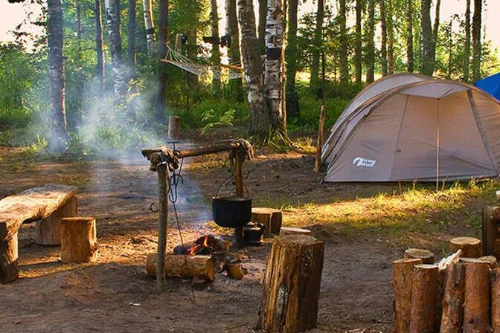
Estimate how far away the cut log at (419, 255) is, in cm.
521.9
